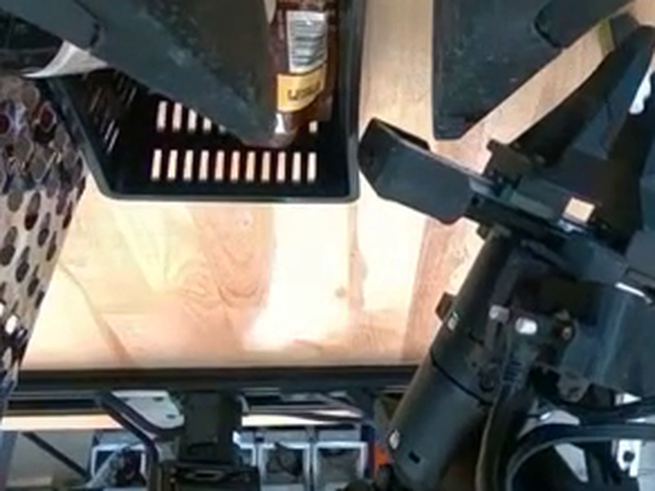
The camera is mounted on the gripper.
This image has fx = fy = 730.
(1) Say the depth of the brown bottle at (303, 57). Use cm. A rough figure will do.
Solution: 29cm
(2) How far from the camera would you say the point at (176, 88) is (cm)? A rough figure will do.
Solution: 9cm
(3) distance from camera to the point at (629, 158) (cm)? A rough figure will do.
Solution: 27cm
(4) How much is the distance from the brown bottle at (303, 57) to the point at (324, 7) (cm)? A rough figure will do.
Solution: 2cm
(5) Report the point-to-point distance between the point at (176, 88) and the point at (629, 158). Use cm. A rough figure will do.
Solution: 23cm
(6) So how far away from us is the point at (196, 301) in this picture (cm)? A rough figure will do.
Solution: 56cm
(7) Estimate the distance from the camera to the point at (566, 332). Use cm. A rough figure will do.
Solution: 23cm
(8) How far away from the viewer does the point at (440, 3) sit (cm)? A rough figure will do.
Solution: 9cm
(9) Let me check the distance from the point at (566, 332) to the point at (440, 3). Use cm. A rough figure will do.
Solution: 17cm
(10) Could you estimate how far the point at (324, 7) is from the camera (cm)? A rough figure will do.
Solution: 27cm
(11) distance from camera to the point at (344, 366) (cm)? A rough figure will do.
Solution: 68cm
